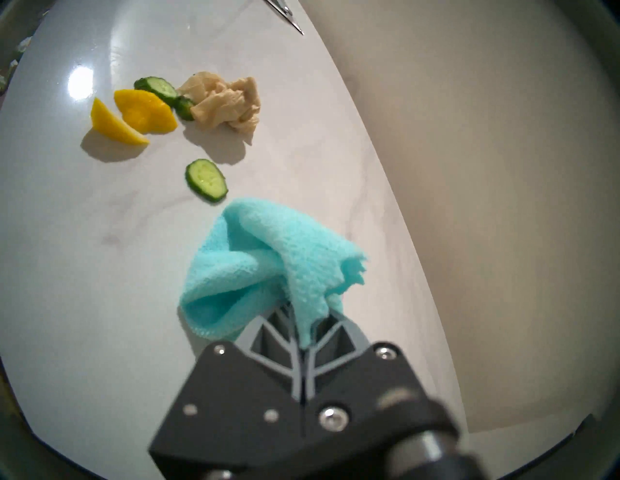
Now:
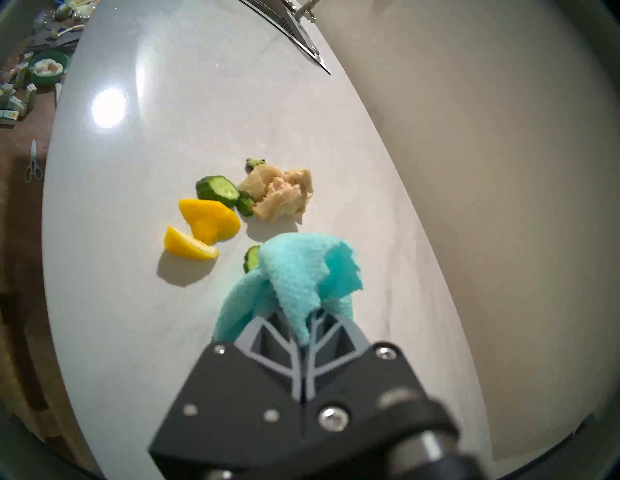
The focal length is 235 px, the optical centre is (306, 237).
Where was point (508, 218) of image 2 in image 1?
[478, 188]
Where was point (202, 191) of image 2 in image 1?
[139, 86]
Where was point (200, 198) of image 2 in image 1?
[135, 89]
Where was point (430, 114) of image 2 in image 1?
[405, 83]
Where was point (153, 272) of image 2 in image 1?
[75, 143]
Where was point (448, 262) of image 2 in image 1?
[418, 231]
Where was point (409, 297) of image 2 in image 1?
[372, 247]
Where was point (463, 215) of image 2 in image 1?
[434, 185]
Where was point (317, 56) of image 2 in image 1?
[289, 16]
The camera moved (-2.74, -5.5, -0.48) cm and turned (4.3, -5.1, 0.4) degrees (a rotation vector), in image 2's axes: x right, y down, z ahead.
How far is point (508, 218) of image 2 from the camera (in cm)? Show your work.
In image 1: (478, 188)
Lens distortion: too large to triangulate
Depth ~ 72.6 cm
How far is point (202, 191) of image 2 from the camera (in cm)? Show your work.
In image 1: (139, 86)
Lens distortion: too large to triangulate
Depth ~ 14.7 cm
